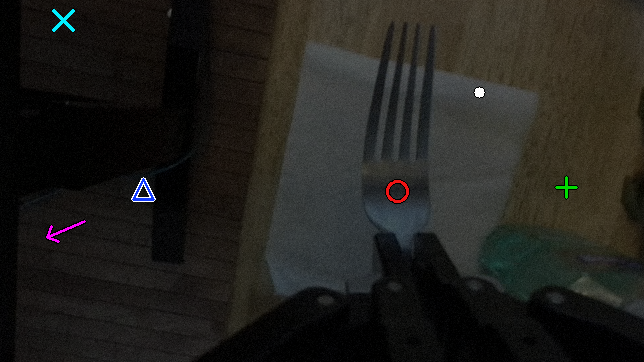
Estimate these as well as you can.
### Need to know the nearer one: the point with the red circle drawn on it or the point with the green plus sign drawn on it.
point with the red circle drawn on it

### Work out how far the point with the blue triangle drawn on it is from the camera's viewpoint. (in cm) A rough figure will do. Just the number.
126

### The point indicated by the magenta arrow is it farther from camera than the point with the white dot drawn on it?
Yes

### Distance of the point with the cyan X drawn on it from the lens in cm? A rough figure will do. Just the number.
119

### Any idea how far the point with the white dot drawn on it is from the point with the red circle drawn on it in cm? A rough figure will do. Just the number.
16

